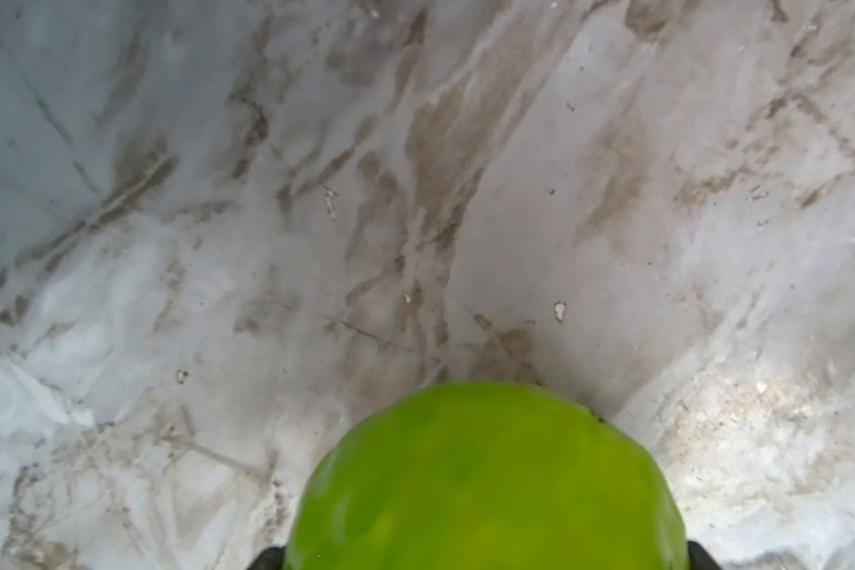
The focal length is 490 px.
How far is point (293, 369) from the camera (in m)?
0.128
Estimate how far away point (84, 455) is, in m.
0.145
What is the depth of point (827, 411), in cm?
11.1
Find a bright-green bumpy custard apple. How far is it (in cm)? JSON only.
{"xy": [488, 568], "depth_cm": 6.5}
